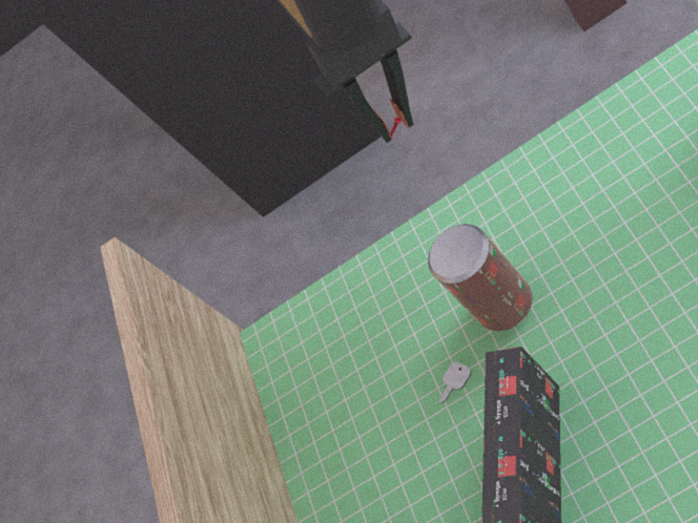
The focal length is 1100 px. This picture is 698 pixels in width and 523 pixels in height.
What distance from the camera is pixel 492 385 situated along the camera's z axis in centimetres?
101.2

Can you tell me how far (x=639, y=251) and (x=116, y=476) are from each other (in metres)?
1.834

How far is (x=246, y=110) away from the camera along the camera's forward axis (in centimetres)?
254.5

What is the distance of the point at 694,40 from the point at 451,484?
0.554 meters

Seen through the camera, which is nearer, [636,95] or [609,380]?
[609,380]

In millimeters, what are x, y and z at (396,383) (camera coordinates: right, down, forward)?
(52, 133, 1192)

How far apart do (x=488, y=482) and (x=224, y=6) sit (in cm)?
159.1

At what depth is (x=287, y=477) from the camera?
1208 mm

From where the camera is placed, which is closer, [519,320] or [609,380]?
[609,380]

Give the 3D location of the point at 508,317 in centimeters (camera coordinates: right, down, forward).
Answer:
(16.4, 5.8, 112.9)

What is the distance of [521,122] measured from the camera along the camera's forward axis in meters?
2.524

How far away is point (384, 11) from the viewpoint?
39.69 inches

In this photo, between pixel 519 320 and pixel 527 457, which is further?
pixel 519 320

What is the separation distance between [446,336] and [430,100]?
159.7 centimetres

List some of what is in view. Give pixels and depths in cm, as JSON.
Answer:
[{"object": "can", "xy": [480, 277], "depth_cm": 106.8}, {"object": "key", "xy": [455, 379], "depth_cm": 115.1}]

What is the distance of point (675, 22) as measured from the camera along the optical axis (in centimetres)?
243.3

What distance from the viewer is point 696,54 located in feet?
3.918

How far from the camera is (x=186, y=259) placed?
9.475 ft
